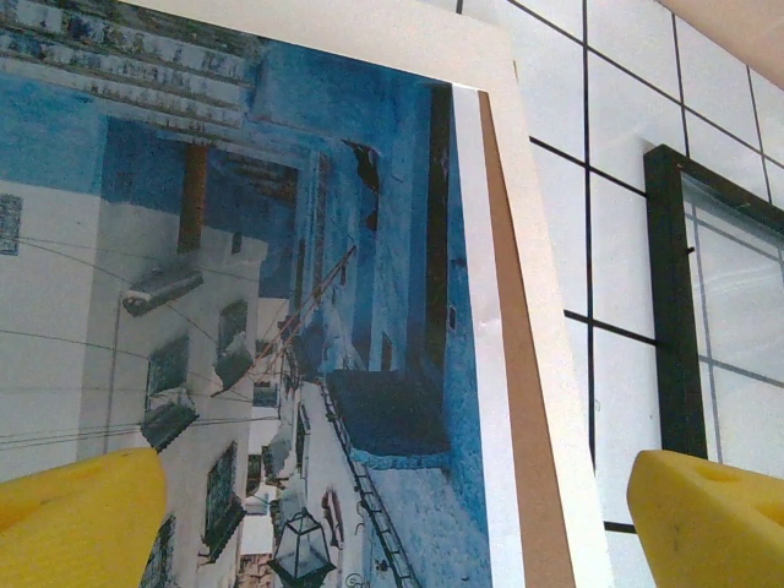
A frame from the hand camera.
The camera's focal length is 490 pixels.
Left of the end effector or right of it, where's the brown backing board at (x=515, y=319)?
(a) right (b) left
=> (a)
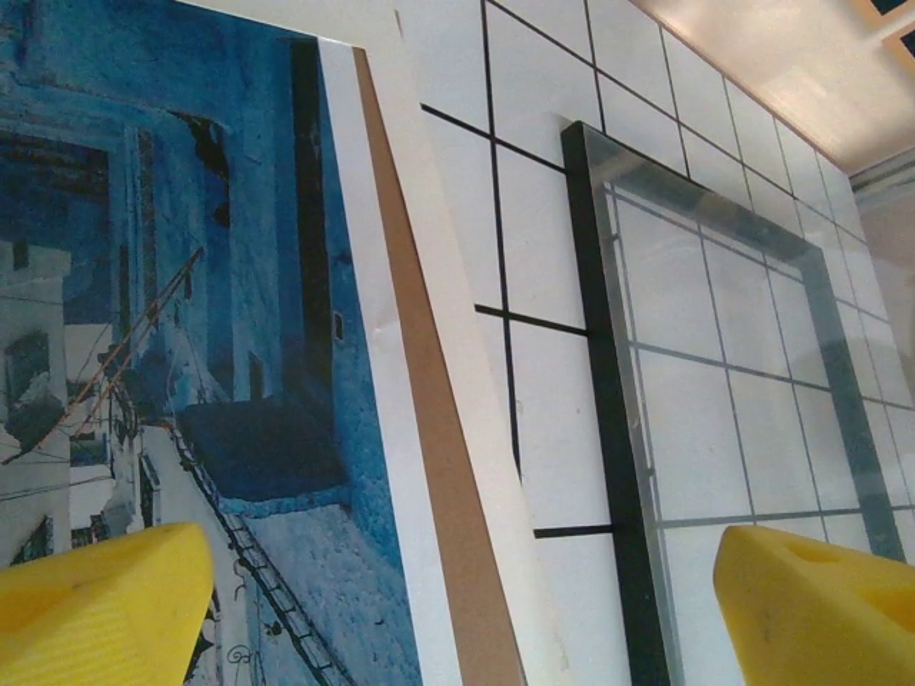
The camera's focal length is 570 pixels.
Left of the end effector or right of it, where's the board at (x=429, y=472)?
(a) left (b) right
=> (a)
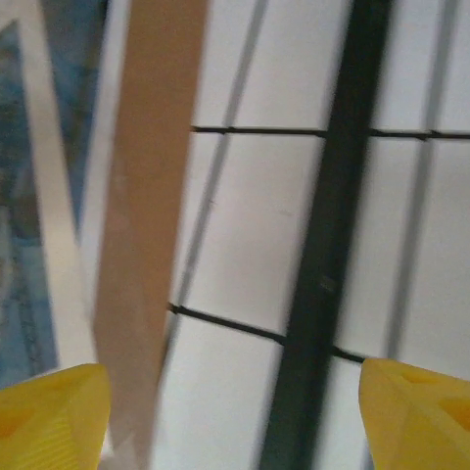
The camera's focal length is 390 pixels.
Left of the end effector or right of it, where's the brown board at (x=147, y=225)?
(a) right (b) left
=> (b)
